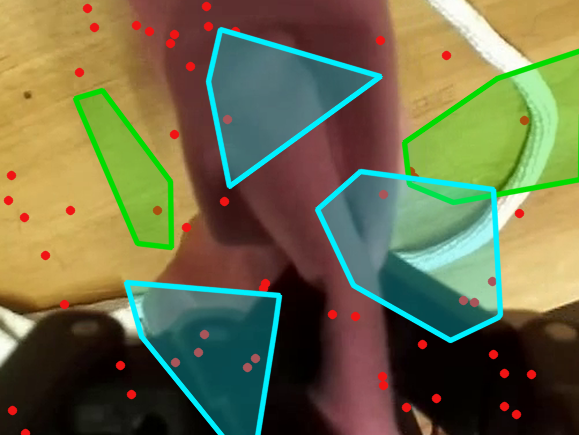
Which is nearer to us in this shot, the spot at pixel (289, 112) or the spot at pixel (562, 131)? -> The spot at pixel (289, 112).
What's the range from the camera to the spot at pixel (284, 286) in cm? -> 14.7 cm.
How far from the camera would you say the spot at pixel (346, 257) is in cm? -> 14.3 cm.
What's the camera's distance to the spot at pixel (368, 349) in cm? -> 13.8 cm.
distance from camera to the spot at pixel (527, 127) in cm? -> 50.9 cm.
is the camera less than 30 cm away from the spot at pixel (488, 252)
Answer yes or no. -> No.
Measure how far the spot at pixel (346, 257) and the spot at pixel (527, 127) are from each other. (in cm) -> 39.2 cm.
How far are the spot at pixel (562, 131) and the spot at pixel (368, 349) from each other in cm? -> 41.2 cm.
